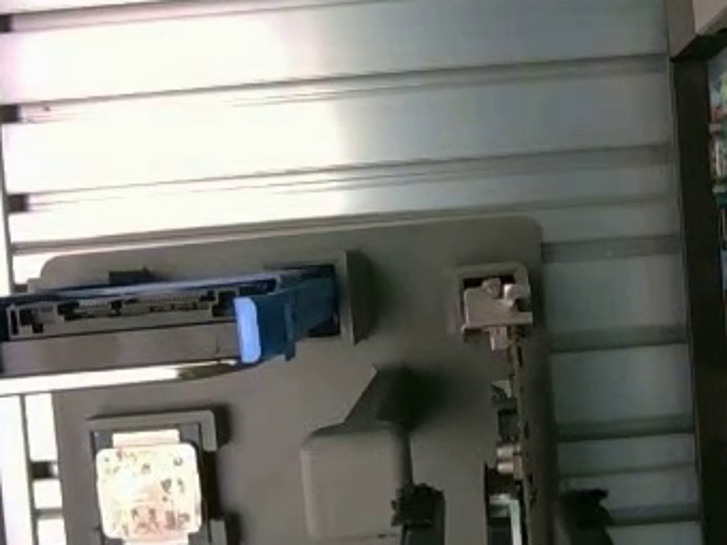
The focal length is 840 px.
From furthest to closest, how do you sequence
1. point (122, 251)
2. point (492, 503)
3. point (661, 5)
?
point (122, 251) > point (661, 5) > point (492, 503)

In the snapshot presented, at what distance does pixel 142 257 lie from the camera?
37.8 cm

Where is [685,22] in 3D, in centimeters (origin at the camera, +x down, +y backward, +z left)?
(-9.8, -31.7, -12.6)

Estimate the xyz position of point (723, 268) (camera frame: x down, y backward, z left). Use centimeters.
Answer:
(-0.2, -33.5, -14.9)

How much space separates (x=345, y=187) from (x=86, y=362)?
17.1 cm

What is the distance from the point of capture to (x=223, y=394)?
1.231 ft

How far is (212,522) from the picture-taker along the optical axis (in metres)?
0.366

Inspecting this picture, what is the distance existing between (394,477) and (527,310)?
0.201 feet

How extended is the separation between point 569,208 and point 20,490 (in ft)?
0.901

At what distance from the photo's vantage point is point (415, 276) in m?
0.365

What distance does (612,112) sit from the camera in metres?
0.356

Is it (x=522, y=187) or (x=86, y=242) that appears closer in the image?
(x=522, y=187)

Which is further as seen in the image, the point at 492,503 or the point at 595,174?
the point at 595,174

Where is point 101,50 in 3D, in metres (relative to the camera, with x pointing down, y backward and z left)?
(-0.098, -0.383, 0.114)

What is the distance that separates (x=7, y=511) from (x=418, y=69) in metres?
0.269

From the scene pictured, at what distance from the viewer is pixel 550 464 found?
0.363m

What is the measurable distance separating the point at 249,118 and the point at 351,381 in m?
0.124

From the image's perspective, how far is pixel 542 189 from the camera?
0.362 meters

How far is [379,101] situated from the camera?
1.211ft

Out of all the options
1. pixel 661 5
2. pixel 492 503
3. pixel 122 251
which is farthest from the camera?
pixel 122 251

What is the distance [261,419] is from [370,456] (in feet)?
0.506

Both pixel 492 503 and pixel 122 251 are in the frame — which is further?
pixel 122 251

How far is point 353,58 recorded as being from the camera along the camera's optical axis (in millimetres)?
370
